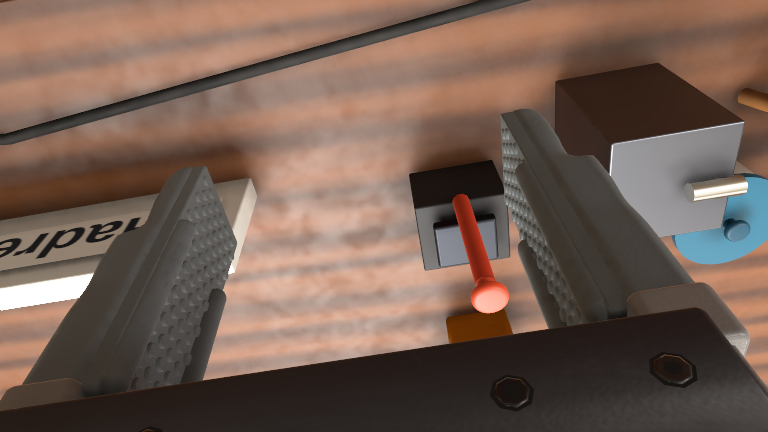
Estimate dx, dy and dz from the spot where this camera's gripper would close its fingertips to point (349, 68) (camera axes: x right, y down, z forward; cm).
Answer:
(-2.6, -13.0, 35.3)

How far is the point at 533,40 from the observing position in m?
0.498

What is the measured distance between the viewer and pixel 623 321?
66 millimetres

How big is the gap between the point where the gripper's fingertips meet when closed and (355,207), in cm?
44.0

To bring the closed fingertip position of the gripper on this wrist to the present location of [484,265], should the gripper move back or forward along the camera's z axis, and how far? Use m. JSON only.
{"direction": "forward", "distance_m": 0.264}

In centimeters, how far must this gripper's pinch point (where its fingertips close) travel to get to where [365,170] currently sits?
41.6

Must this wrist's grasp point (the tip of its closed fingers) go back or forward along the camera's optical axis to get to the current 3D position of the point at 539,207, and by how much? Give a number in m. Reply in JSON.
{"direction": "back", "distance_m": 0.047}

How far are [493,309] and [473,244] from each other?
0.206 feet

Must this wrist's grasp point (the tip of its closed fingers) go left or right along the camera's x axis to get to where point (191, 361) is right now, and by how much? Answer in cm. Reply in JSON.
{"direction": "left", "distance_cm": 3.6}

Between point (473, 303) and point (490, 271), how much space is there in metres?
0.032

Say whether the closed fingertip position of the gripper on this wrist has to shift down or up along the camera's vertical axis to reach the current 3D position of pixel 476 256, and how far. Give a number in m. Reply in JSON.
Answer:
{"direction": "down", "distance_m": 0.042}

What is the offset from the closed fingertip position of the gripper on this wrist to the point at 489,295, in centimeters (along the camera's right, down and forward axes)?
(8.4, 6.8, 23.7)

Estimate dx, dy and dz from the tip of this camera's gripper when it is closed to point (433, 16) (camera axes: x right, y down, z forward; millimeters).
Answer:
(51, -168, 324)

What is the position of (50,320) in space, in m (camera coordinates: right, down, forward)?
(-0.416, 0.130, 0.667)

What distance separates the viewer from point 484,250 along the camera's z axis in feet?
1.430

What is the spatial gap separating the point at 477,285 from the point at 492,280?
0.69 inches

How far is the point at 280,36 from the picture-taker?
48.7 centimetres

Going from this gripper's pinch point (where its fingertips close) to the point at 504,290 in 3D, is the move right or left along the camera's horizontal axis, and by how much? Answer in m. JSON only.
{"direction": "right", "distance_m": 0.095}

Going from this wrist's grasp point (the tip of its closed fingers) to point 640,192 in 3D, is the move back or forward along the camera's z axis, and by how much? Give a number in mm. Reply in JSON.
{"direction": "forward", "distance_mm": 277}

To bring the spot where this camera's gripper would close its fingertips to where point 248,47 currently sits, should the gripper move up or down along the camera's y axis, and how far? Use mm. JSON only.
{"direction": "up", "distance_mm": 145}
